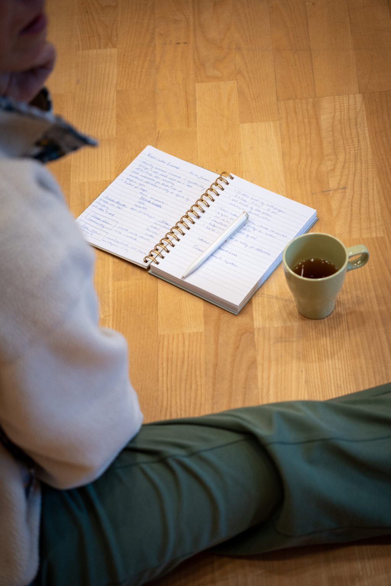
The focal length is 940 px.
**Question:** What's the biggest dimension of the spiral notebook at 190,222? (in m) Leave out the unit.
**Answer:** 0.30

**Question:** Tell me the width of the pale green mug at 325,286 in the real world. (in m) Leave out the unit.
**Answer:** 0.09

**Question:** Would you mind estimating how wide the gold metal spiral binding at 187,217 is? (in m) Leave out the unit.
**Answer:** 0.02

